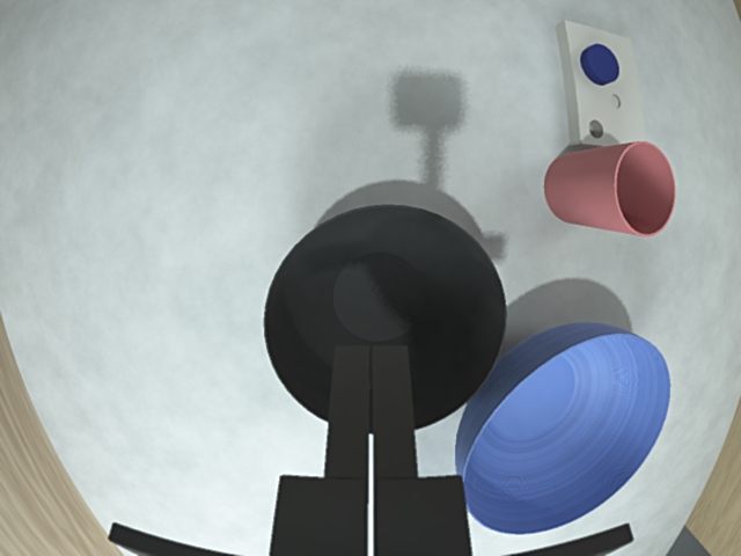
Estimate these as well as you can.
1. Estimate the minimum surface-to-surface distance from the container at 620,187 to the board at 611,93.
Roughly 0.7 centimetres
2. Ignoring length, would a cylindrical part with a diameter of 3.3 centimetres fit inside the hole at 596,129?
No
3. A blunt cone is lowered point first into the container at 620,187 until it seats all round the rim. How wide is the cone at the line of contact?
Roughly 6.2 centimetres
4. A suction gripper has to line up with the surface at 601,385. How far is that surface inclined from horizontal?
Roughly 44°
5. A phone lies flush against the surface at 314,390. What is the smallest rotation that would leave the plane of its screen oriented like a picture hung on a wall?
Roughly 8°
